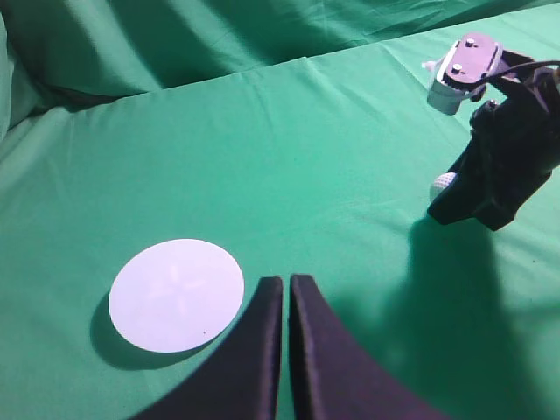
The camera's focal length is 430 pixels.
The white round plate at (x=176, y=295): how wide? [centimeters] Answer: Roughly 11.7 centimeters
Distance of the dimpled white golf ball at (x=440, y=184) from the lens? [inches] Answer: Roughly 15.8 inches
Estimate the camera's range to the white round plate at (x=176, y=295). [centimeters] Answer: Roughly 38.6 centimeters
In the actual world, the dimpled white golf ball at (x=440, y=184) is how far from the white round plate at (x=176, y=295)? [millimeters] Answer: Roughly 262 millimeters
